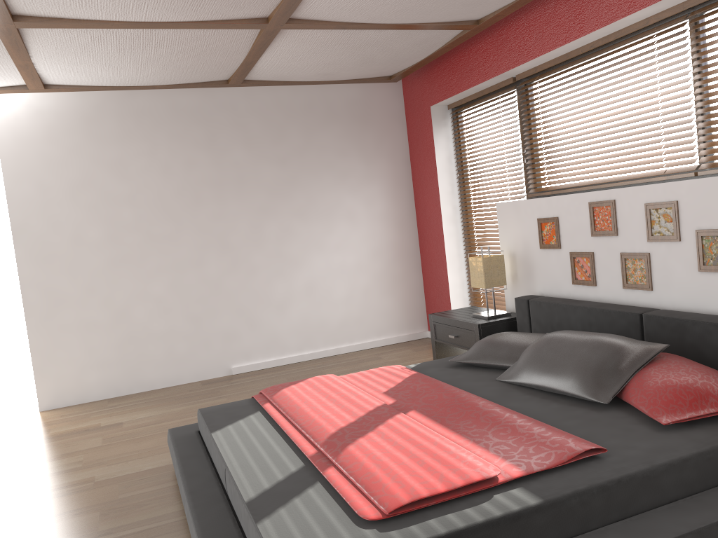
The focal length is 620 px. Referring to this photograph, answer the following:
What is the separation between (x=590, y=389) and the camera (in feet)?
8.52

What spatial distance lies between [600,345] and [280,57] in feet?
9.28

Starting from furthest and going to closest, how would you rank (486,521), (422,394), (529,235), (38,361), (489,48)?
(38,361)
(489,48)
(529,235)
(422,394)
(486,521)

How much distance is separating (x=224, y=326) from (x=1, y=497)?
2.35m

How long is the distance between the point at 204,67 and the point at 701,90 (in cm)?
302

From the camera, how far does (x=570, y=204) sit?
12.3 feet

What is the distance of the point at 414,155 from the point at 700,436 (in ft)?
13.3

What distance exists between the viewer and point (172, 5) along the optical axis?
305 cm

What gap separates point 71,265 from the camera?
4.86 m

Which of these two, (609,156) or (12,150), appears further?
(12,150)

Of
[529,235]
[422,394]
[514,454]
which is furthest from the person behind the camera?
[529,235]

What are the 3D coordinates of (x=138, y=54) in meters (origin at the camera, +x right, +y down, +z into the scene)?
(-1.33, -1.29, 3.75)

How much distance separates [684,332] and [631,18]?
1713 mm

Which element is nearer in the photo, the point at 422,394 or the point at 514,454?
the point at 514,454

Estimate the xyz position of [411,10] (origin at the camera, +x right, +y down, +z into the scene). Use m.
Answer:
(0.30, -1.47, 3.53)

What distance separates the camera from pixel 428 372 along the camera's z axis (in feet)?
11.3

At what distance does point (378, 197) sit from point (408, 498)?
4.17 metres

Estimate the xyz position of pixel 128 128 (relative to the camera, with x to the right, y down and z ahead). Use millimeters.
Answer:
(-1845, -1126, 4981)

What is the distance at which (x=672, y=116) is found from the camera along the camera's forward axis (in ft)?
11.0

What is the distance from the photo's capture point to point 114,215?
497 centimetres

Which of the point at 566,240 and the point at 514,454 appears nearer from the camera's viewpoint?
the point at 514,454

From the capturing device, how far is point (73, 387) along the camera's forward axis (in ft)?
16.1

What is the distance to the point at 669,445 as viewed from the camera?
6.89 feet
